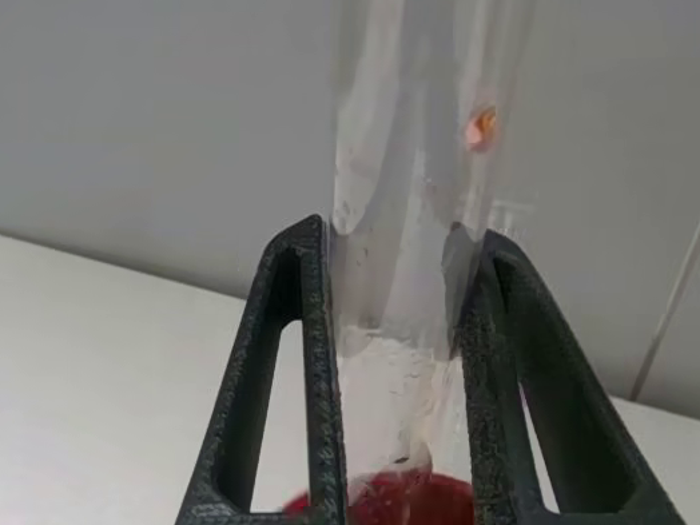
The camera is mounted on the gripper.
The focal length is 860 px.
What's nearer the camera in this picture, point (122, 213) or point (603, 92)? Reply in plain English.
Looking at point (122, 213) and point (603, 92), the camera sits closer to point (603, 92).
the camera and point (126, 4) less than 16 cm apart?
no
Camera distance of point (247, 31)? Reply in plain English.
In camera coordinates, point (247, 31) has a depth of 32.4 cm.
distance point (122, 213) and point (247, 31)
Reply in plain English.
distance from point (122, 213) to point (247, 31) is roughly 12.1 cm
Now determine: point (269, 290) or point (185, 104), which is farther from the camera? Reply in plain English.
As for point (269, 290) and point (185, 104), the farther away is point (185, 104).
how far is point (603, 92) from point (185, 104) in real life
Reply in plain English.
The 3D distance between point (185, 104) and point (603, 92) comes to 16.4 cm.
